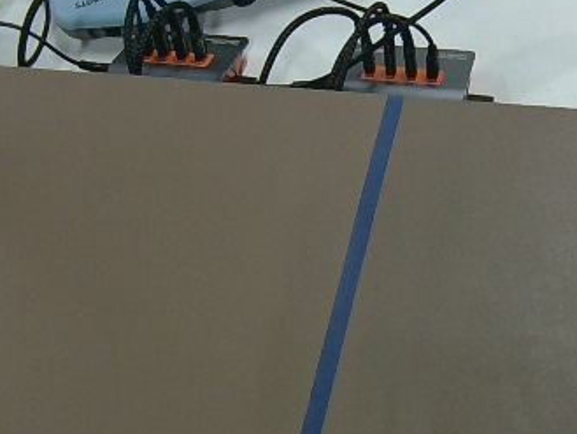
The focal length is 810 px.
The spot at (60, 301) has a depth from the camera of 44.9 cm.
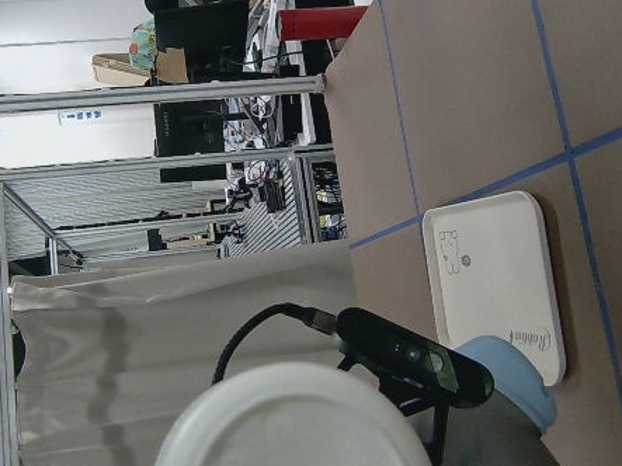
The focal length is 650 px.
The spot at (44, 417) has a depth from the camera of 180.2 cm.
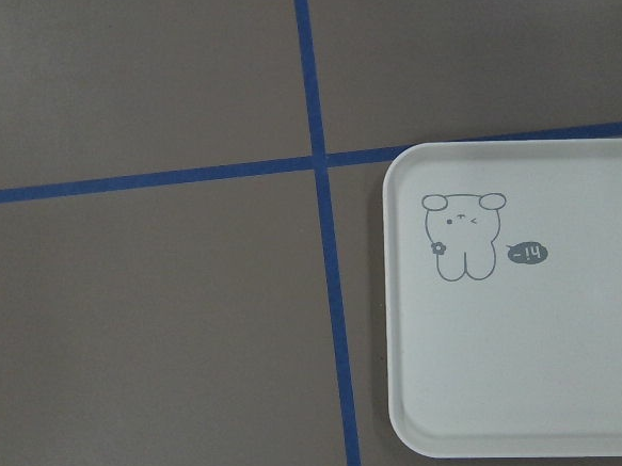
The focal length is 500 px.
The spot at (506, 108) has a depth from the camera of 34.6 cm.
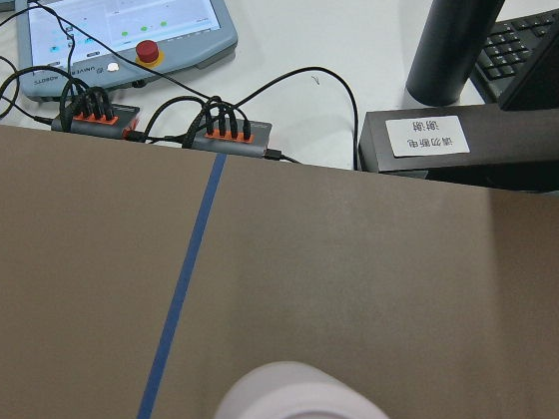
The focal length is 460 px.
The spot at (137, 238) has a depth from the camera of 40.6 cm.
